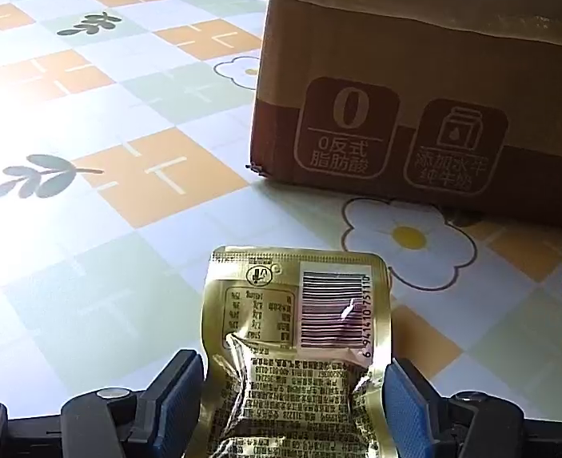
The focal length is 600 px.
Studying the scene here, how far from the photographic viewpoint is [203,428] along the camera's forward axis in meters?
0.146

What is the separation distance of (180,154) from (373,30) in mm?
106

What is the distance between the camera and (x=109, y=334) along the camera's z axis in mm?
185

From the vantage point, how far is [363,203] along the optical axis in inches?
9.99

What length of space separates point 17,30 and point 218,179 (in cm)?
21.4

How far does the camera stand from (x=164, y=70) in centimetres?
32.9

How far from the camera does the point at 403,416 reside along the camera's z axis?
123mm

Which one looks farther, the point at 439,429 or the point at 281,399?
the point at 281,399

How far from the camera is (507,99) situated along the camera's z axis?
21.8 centimetres

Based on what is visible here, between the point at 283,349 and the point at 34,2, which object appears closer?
the point at 283,349

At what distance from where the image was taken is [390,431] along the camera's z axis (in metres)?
0.134

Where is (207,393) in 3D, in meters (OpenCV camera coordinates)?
(-0.019, 0.043, 0.152)

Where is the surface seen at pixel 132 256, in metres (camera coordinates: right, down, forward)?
(-0.054, 0.010, 0.213)

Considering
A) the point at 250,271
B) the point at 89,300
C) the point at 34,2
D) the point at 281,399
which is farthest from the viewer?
the point at 34,2

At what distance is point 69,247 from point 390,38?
13.9 cm

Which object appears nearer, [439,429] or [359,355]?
[439,429]

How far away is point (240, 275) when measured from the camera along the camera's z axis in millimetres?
172

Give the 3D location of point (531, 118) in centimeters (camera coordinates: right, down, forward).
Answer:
(9.9, -4.4, 22.1)

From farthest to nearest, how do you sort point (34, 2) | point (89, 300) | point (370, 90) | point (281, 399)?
point (34, 2)
point (370, 90)
point (89, 300)
point (281, 399)

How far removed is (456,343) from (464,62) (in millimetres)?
102

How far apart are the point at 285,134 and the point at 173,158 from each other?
0.055m

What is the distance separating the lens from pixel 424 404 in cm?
11.3

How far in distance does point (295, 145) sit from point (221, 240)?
4.9cm
